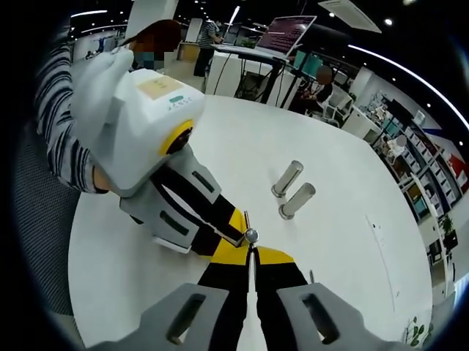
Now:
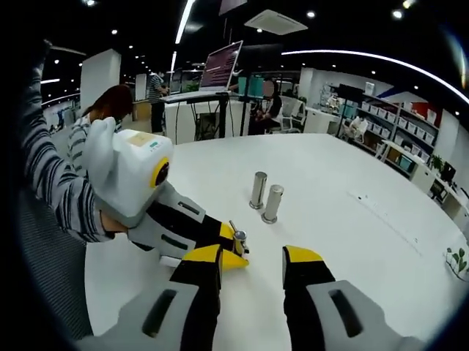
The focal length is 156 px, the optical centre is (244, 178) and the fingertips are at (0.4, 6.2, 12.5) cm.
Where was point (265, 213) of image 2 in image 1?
[284, 206]
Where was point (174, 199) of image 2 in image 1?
[188, 167]
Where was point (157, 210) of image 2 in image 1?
[164, 177]
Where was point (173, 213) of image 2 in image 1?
[182, 184]
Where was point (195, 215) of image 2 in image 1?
[208, 192]
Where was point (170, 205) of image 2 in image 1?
[182, 173]
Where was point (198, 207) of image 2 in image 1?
[214, 182]
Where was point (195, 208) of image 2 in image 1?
[210, 184]
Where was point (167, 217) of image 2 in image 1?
[174, 187]
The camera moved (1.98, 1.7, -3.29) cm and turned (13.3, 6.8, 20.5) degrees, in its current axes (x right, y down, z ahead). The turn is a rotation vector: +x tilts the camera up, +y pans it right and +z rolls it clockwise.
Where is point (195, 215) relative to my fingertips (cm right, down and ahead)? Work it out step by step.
In image 1: (208, 192)
Lens distortion: small
With the camera's turn undone = (208, 192) rotated by (-13.3, -6.8, -20.5) degrees = (200, 247)
Disparity in y = 247 − 215 = 32 px
Pixels from centre = 247 − 178 = 69 px
Depth = (focal length × move down − pixels from centre × move ahead) ÷ disparity = (156 × 1.7 − 69 × (-3.29)) ÷ 32 = (265.2 − (-227.01)) ÷ 32 = 492.21 ÷ 32 = 15.4 cm
Right of the camera ≈ -5.1 cm
Down from the camera ≈ 3.8 cm
From the fingertips = (right, down, depth) − fingertips = (-5.1, 3.8, 15.4) − (0.4, 6.2, 12.5) = (-5.5, -2.4, 2.9) cm
Is that point where the fingertips would close? no
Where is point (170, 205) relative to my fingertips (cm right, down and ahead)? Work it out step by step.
In image 1: (182, 173)
Lens distortion: small
With the camera's turn undone = (182, 173) rotated by (-13.3, -6.8, -20.5) degrees = (166, 238)
Disparity in y = 238 − 205 = 33 px
Pixels from centre = 238 − 178 = 60 px
Depth = (focal length × move down − pixels from centre × move ahead) ÷ disparity = (156 × 1.7 − 60 × (-3.29)) ÷ 33 = (265.2 − (-197.4)) ÷ 33 = 462.6 ÷ 33 = 14.0 cm
Right of the camera ≈ -7.3 cm
Down from the camera ≈ 2.6 cm
From the fingertips = (right, down, depth) − fingertips = (-7.3, 2.6, 14.0) − (0.4, 6.2, 12.5) = (-7.7, -3.6, 1.5) cm
Is that point where the fingertips would close? no
